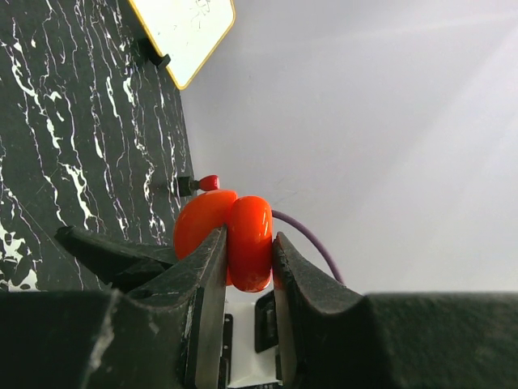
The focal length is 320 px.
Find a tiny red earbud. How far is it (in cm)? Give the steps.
Location: (209, 182)
Edges: (198, 185), (219, 181)
Apparent size = √((219 − 198)² + (185 − 181)²) = 21 px
Physical size ≈ 4.3 cm
Distance from the camera = focal length × physical size / apparent size = 320 × 4.3 / 21 = 65.5 cm
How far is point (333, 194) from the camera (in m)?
0.754
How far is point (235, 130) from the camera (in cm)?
73.7
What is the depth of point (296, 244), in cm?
79.3
